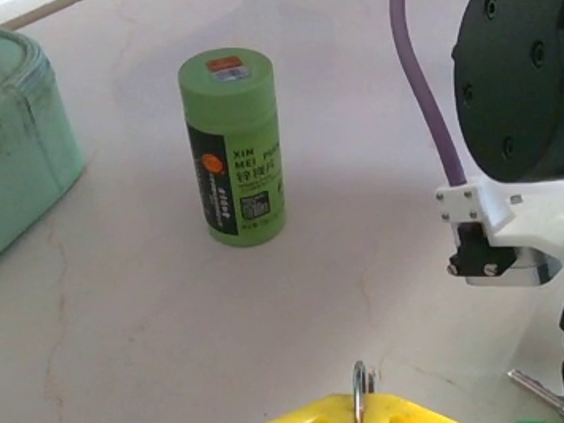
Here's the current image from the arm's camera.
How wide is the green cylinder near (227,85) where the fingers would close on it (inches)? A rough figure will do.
It's about 2 inches across.

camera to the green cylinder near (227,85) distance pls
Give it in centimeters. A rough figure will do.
32 centimeters, roughly.

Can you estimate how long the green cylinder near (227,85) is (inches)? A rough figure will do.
About 4 inches.

